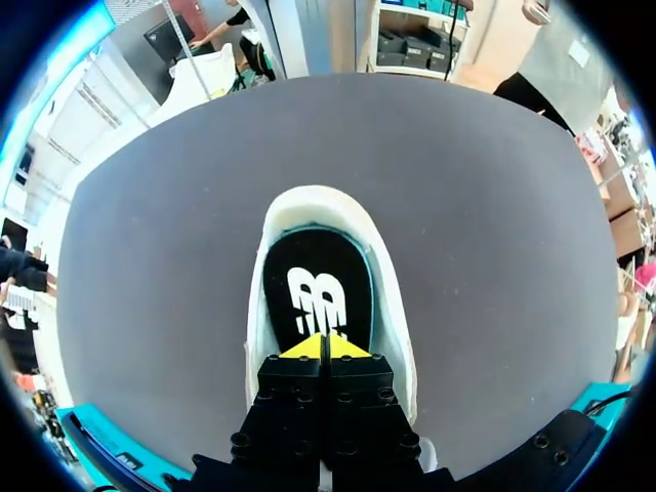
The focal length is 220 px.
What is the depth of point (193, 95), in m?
0.870
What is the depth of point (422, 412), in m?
0.158
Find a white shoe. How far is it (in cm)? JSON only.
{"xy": [324, 207], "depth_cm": 9.4}
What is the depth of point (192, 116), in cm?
29.2
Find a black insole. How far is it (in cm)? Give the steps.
Location: (318, 276)
Opposite edges: (264, 290), (371, 289)
Span in pixels = √((371 - 264)² + (290 - 289)²) = 107 px
Real span ≈ 5.5 cm
Depth = focal length · real span / span in pixels = 220 · 5.5 / 107 = 11.3 cm
